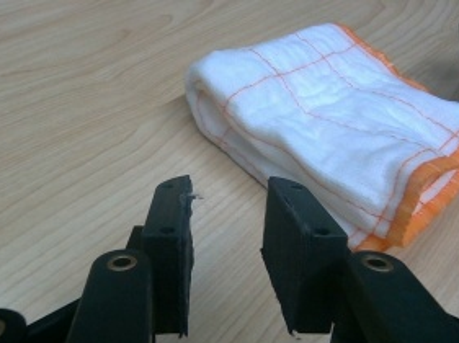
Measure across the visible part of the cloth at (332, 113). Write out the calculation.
Real span ≈ 12.9 cm
Opposite edges: (241, 49), (451, 198)
Span in pixels = √((451 - 241)² + (198 - 49)²) = 257 px
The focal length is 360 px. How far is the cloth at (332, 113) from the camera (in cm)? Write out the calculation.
Depth = focal length · real span / span in pixels = 360 · 12.9 / 257 = 18.1 cm
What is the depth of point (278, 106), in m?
0.178
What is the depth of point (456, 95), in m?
0.241
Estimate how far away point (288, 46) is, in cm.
20.7
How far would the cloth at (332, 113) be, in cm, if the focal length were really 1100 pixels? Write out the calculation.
Depth = focal length · real span / span in pixels = 1100 · 12.9 / 257 = 55.2 cm
